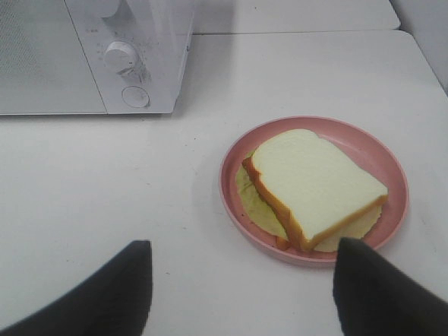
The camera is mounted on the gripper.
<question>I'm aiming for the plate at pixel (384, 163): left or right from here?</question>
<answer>Confirmed: right.</answer>
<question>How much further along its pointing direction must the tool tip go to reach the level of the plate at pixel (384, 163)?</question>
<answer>Close to 31.8 centimeters.</answer>
